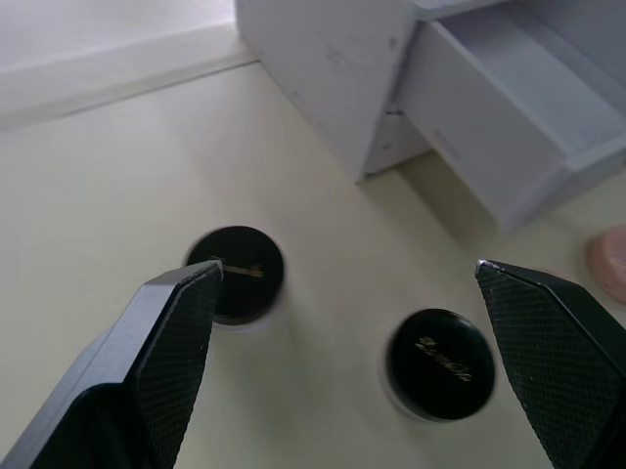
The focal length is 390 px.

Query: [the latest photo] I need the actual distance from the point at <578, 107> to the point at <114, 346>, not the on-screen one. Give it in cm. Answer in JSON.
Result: {"result_cm": 25.3}
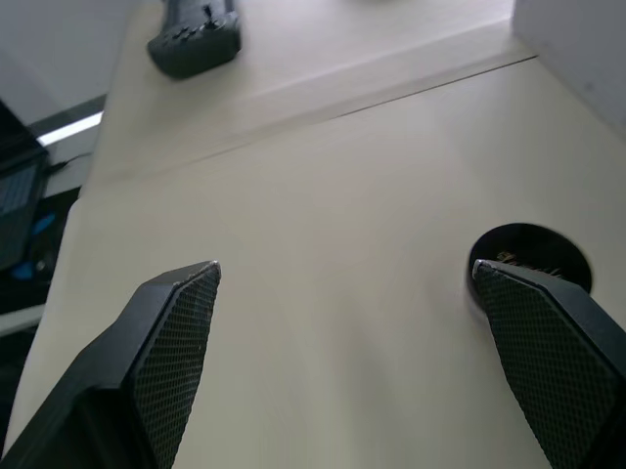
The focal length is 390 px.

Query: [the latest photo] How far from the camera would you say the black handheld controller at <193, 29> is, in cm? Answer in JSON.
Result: {"result_cm": 40.9}
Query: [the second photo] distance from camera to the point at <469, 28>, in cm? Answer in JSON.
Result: {"result_cm": 33.6}
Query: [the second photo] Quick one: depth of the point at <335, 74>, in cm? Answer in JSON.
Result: {"result_cm": 34.9}
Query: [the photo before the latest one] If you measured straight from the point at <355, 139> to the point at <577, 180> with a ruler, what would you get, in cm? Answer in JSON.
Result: {"result_cm": 12.4}
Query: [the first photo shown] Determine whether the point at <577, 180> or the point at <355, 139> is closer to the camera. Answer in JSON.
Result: {"result": "point at <577, 180>"}
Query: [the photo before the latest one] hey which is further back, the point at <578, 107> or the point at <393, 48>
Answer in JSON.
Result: {"result": "point at <578, 107>"}
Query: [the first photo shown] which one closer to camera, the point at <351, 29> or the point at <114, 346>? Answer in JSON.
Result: {"result": "point at <114, 346>"}
